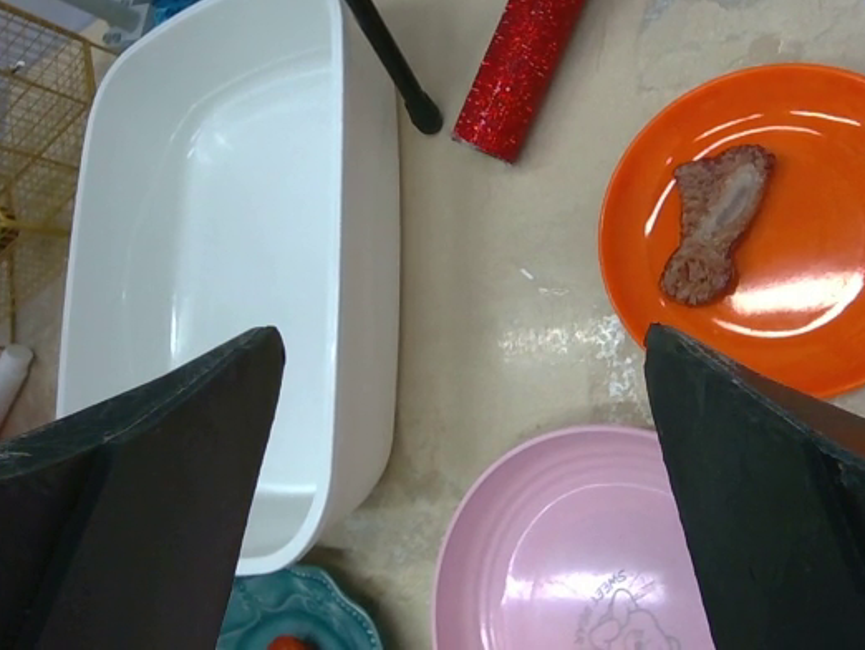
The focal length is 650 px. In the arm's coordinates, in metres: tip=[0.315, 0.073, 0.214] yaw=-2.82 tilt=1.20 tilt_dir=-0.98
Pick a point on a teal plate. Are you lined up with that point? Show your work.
Teal plate: pixel (295, 601)
Going straight down, the gripper lands at: (697, 382)
Gap right in the image ≈ -0.252 m
Gap up in the image ≈ -0.128 m
Image right, in the arm's axes = (cos(yaw), sin(yaw)) = (cos(-2.82), sin(-2.82)) = (-0.949, -0.316)
Image up, in the arm's axes = (-sin(yaw), cos(yaw)) = (0.316, -0.949)
Move = gap right × image right + gap up × image up = -0.252 × (-0.949, -0.316) + (-0.128) × (0.316, -0.949) = (0.199, 0.201) m
Target = tip + move = (0.315, 0.073) + (0.199, 0.201) = (0.514, 0.274) m
Length of the move = √(0.199² + 0.201²) = 0.283 m
Lined up (within 0.02 m)? 0.283 ≥ 0.02, so no
